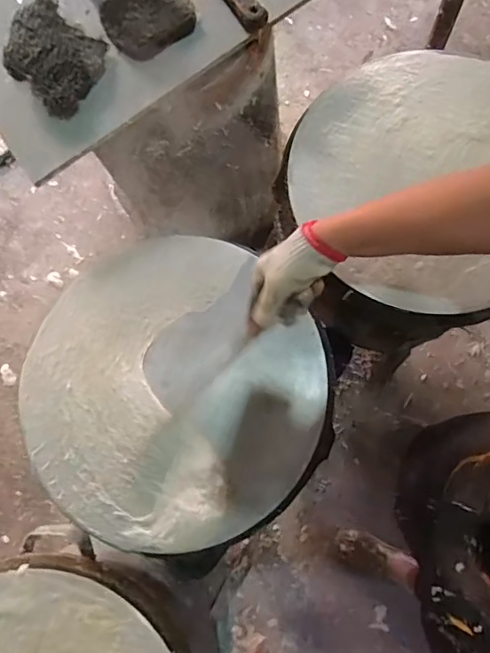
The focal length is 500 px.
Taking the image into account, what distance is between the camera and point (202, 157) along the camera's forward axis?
78.3cm

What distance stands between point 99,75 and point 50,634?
0.682 metres

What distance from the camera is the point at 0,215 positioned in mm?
1634

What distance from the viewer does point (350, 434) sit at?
139.2 centimetres

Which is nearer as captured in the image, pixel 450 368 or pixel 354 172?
pixel 354 172

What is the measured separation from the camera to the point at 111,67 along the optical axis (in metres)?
0.648

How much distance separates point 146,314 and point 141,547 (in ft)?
0.922

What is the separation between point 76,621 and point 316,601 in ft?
3.053

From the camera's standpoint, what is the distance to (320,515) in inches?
54.66

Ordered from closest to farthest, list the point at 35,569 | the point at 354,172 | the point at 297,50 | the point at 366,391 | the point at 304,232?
1. the point at 304,232
2. the point at 35,569
3. the point at 354,172
4. the point at 366,391
5. the point at 297,50

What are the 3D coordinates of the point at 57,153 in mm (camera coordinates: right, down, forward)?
(-237, -220, 627)

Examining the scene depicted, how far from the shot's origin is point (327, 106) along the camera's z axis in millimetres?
702

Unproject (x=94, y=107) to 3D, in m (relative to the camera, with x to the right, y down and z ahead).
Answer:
(-0.198, -0.289, 0.648)

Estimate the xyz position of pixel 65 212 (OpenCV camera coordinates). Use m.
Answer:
(-0.577, -0.370, 1.607)

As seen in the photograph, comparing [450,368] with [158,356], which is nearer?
[158,356]

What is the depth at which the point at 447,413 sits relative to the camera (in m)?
1.366

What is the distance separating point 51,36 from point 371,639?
4.922 ft

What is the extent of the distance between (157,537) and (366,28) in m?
1.791

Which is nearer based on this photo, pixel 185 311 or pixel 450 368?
pixel 185 311

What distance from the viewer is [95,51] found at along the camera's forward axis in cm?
63.5

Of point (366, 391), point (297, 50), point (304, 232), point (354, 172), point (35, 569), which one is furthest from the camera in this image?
point (297, 50)

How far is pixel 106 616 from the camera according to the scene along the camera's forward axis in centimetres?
59.6

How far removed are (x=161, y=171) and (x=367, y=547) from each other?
1.050m
